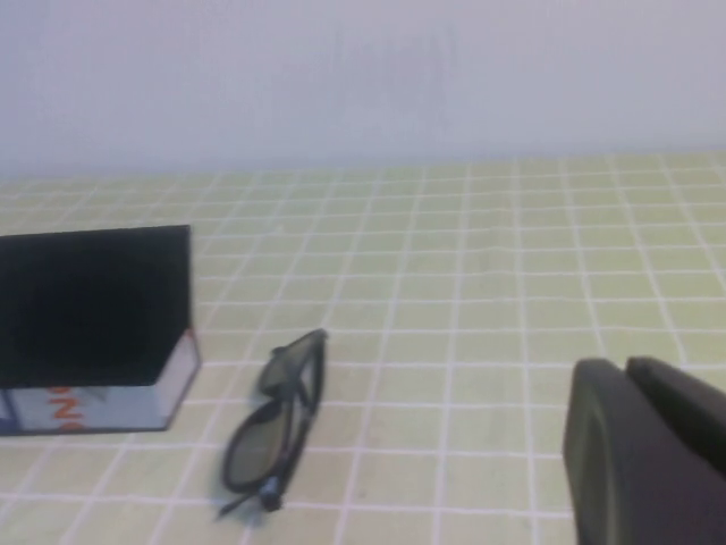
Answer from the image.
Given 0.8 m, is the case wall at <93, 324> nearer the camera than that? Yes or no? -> yes
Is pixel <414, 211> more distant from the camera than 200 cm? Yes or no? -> no
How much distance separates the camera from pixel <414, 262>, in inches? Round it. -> ~22 in
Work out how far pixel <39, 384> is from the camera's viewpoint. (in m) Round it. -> ~0.43 m
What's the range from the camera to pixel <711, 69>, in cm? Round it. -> ~64 cm
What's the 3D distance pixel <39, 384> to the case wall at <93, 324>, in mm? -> ~50 mm
